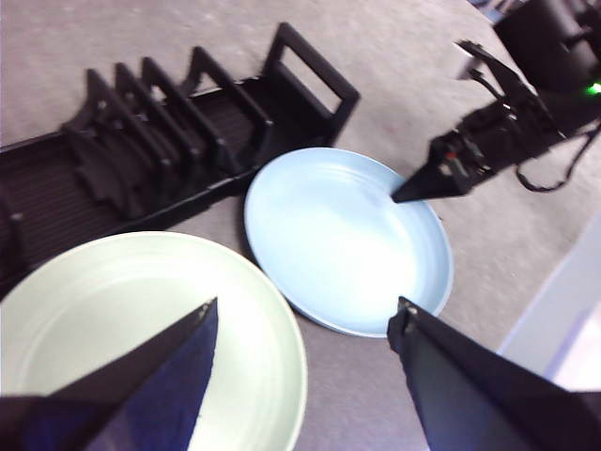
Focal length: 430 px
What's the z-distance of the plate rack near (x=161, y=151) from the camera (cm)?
29.9 cm.

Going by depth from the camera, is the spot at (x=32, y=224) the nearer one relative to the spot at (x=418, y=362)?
No.

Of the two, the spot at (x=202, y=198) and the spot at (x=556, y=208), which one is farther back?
The spot at (x=556, y=208).

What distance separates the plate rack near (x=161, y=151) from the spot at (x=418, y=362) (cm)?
25.3 cm.

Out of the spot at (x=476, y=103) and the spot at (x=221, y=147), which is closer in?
The spot at (x=221, y=147).

